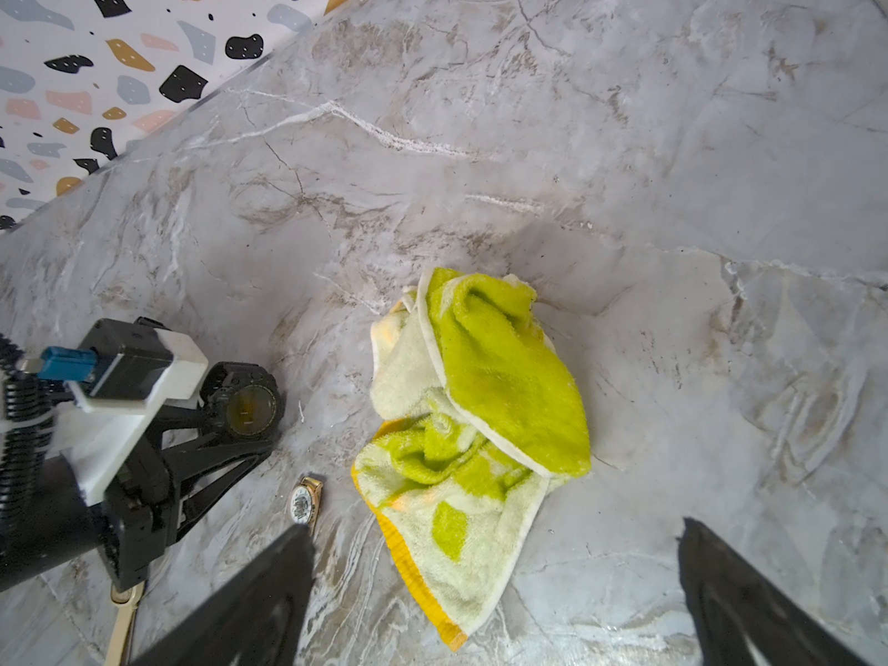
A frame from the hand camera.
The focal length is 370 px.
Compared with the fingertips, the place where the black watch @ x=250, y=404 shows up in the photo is higher.
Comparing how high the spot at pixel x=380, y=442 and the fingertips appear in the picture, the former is higher.
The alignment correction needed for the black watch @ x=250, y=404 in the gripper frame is 20.1 cm to the left and 9.5 cm down.
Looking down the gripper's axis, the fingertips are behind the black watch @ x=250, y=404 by 17.9 cm.
